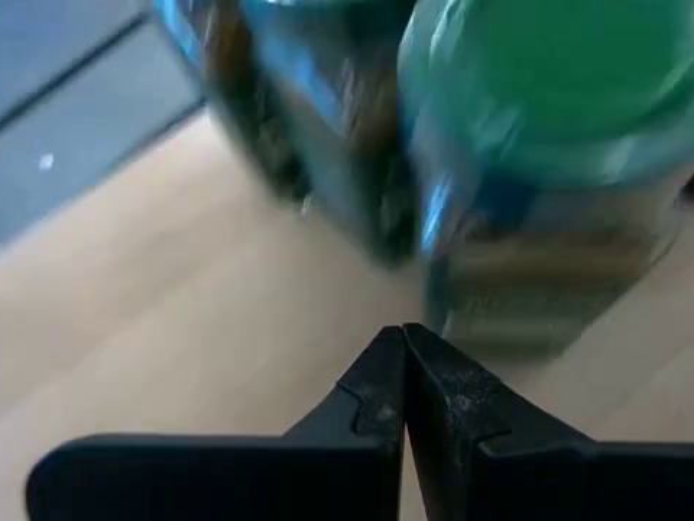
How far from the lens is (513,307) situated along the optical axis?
0.356 feet

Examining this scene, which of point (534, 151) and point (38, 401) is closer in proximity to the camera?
point (534, 151)

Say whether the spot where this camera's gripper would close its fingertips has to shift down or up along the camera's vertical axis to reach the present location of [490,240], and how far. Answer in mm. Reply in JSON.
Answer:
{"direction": "up", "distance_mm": 23}

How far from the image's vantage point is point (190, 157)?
0.681ft

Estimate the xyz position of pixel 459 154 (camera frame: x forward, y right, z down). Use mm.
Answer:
(68, 16, -15)

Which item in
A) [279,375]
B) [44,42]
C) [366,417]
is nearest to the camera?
[366,417]

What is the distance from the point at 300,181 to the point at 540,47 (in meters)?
0.111

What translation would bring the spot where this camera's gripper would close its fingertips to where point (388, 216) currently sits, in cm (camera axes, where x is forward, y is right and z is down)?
(2.2, 0.0, -3.2)

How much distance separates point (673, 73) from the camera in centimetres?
6.0

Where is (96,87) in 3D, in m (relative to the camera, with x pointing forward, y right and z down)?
(1.538, -0.822, -0.566)

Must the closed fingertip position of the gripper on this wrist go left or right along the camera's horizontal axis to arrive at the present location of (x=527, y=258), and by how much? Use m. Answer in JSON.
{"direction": "right", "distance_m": 0.022}

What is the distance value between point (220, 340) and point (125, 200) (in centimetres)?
8.2

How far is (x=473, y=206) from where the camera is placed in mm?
75

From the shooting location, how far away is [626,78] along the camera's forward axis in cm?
6.1

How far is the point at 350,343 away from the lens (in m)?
0.161

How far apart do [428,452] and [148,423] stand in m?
0.120

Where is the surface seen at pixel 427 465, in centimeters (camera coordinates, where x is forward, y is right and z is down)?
(7.8, 1.4, 3.5)

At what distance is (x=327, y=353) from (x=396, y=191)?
0.219ft

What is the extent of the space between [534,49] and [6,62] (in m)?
2.130

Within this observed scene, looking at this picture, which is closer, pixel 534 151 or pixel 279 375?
pixel 534 151

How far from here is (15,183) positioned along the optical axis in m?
1.412

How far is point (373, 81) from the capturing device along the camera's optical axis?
8.8cm

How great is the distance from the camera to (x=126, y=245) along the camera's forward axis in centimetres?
19.4

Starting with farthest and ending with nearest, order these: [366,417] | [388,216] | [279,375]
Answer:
[279,375]
[388,216]
[366,417]

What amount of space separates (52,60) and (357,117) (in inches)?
77.42

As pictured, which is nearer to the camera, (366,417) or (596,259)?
(366,417)

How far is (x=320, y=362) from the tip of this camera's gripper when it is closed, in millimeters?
57
